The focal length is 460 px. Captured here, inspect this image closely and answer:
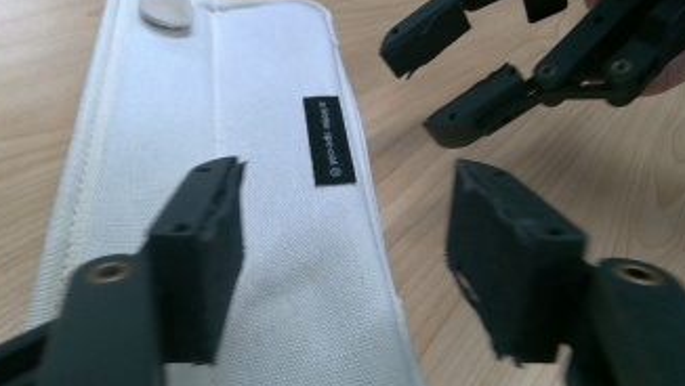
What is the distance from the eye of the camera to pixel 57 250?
0.151m

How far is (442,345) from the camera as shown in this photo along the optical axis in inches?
7.28

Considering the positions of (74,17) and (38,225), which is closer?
(38,225)

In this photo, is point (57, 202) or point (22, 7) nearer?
point (57, 202)

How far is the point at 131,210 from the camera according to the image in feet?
0.522

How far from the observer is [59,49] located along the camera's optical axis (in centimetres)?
21.4

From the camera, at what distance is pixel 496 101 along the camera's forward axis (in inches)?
6.95

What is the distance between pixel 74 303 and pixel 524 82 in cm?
16.2

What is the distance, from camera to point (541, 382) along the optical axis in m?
0.188

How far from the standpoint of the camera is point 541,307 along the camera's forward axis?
0.079m

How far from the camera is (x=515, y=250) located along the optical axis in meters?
0.080

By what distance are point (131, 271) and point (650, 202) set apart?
30.3cm

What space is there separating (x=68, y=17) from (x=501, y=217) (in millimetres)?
241

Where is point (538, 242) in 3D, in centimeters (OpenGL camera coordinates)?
(3.2, -0.8, -7.6)

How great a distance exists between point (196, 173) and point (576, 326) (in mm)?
79

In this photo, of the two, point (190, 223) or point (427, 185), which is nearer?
point (190, 223)

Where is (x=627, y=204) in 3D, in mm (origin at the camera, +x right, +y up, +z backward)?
(166, -7, -274)

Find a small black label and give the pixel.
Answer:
(328,139)
